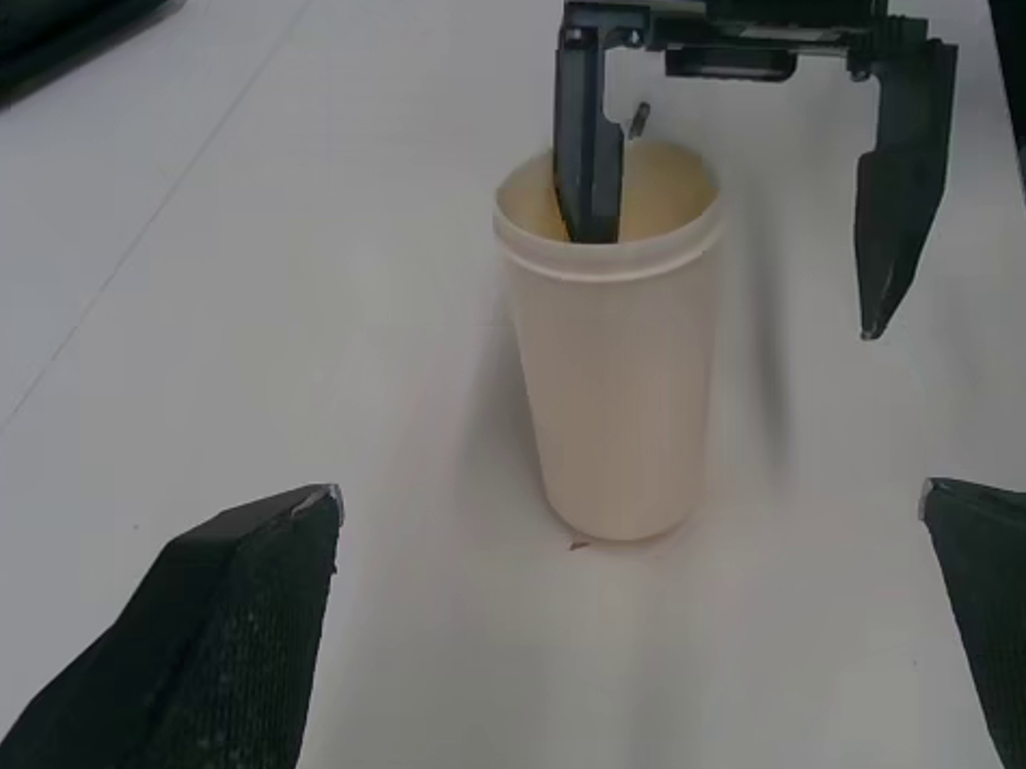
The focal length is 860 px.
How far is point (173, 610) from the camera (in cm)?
6.7
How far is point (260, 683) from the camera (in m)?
0.075
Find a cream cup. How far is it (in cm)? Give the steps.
Position in the image: (608, 353)
Endpoints: (519, 351), (715, 335)
Size in pixels = sqrt((715 - 519)**2 + (351 - 335)**2) = 197 px
True size ~ 5.2 cm
Distance from the camera = focal length * true size / size in pixels = 860 * 5.2 / 197 = 22.7 cm
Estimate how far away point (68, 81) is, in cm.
47.2
